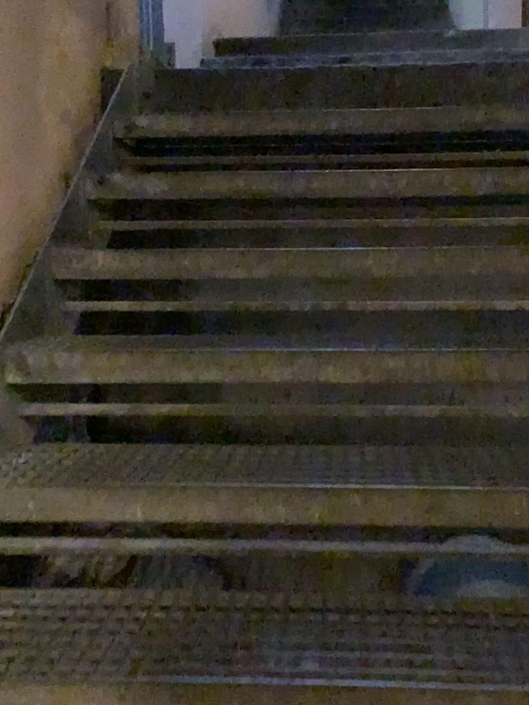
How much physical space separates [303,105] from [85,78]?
63 centimetres

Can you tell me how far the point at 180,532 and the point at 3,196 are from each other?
861 millimetres

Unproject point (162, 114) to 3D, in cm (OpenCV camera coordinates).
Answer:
(-29, -68, 279)

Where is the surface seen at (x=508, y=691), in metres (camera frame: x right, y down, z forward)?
(0.29, 0.41, 1.13)

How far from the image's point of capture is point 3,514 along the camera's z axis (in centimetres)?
145

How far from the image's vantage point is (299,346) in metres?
1.80

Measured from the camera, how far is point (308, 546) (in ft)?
4.72

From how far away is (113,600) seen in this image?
1.42m

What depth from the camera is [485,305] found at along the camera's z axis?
1.89m

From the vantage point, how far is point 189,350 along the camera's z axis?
68.8 inches

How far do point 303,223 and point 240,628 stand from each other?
1.05 metres

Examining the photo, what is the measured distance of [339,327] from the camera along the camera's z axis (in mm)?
1919

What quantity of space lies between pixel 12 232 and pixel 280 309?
57cm

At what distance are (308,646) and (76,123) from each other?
1672 mm

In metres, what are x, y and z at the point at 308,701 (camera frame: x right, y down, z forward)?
(0.05, 0.41, 1.13)

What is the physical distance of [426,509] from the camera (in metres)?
1.43

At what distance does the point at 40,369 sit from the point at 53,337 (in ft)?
0.34

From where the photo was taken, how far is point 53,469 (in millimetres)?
1543
